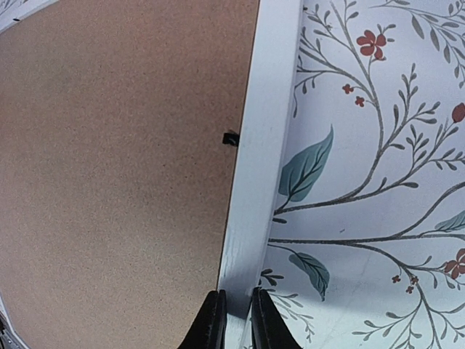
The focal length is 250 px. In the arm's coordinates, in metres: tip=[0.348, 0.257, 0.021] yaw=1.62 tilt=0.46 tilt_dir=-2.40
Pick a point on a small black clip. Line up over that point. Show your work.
Small black clip: at (229, 137)
Spot straight below the gripper: (244, 286)
Gap right in the image ≈ -0.004 m
Gap up in the image ≈ 0.066 m
Image right, in the arm's axes = (cos(yaw), sin(yaw)) = (cos(1.62), sin(1.62)) = (-0.049, 0.999)
Image up, in the arm's axes = (-sin(yaw), cos(yaw)) = (-0.999, -0.049)
Move = gap right × image right + gap up × image up = -0.004 × (-0.049, 0.999) + 0.066 × (-0.999, -0.049) = (-0.066, -0.007) m
Goal = tip + move = (0.348, 0.257) + (-0.066, -0.007) = (0.282, 0.250) m
Distance to move = √((-0.066)² + (-0.007)²) = 0.066 m
Already lined up (within 0.02 m)? 0.066 ≥ 0.02, so no
